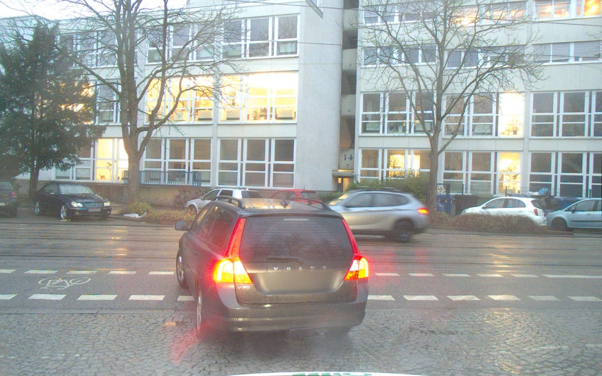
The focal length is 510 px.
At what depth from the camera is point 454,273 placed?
10097 millimetres

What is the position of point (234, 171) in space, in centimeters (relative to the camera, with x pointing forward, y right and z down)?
(3080, -438, -75)

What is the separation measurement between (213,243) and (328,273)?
3.85 ft

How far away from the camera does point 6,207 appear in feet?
64.8

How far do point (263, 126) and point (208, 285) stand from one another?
25732 mm

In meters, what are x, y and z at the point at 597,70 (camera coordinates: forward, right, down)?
(31.84, 18.36, -6.85)

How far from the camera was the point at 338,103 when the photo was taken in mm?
36228

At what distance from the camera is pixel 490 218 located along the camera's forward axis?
71.0 ft

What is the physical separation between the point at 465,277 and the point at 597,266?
3957 millimetres

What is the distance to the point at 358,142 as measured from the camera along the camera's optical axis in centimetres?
3529

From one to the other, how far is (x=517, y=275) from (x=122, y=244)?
924 cm

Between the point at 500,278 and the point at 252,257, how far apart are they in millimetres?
6426

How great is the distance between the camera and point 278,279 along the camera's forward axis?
4.78 meters

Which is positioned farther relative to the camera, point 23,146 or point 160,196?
point 160,196

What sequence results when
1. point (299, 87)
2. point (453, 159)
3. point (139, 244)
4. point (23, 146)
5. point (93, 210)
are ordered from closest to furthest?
1. point (139, 244)
2. point (93, 210)
3. point (23, 146)
4. point (299, 87)
5. point (453, 159)

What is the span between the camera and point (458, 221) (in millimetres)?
22259

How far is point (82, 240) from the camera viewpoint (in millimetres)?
13437

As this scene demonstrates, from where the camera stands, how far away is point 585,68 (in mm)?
32059

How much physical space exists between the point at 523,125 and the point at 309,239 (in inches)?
1255

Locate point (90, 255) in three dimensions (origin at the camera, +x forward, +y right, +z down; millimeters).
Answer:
(10906, -4633, 1453)

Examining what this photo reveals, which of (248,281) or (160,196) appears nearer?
(248,281)

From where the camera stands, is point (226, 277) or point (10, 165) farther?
point (10, 165)

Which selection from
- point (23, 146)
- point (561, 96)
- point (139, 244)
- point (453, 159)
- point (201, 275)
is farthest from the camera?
point (453, 159)
